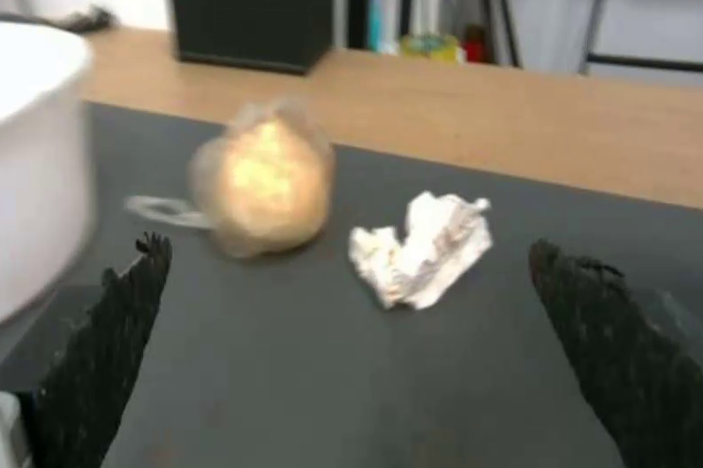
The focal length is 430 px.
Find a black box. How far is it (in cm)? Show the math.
Position in the image: (249, 11)
Edges: (170, 10), (332, 15)
Span in pixels = sqrt((332 - 170)^2 + (15 - 10)^2) = 162 px
Actual span: about 21.5 cm
Depth = focal length * actual span / span in pixels = 430 * 21.5 / 162 = 57.1 cm
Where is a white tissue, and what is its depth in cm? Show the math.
Position in the image: (414, 271)
Edges: (366, 280), (485, 219)
Span in pixels = sqrt((485 - 366)^2 + (280 - 219)^2) = 134 px
Actual span: about 7.7 cm
Depth = focal length * actual span / span in pixels = 430 * 7.7 / 134 = 24.7 cm
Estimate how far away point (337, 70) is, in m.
0.55
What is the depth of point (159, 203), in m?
0.31
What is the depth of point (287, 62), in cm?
54.2
